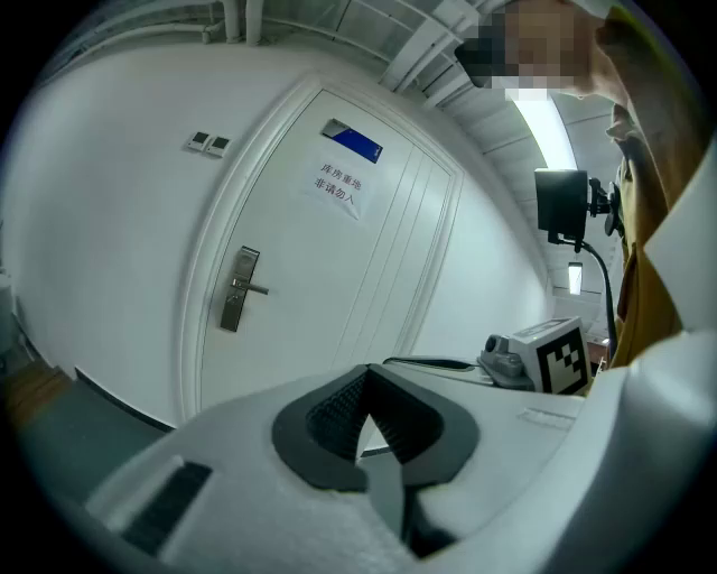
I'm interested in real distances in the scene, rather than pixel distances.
Length of the straight line joining the point at (409, 197) and the point at (461, 287)? A rough figure will do.
=> Close to 25 in.
The point at (409, 197) — depth? A rough figure will do.
=> Estimated at 31 in.
66 in — is the point at (501, 233) closer than that to the camera? Answer yes or no.
=> yes
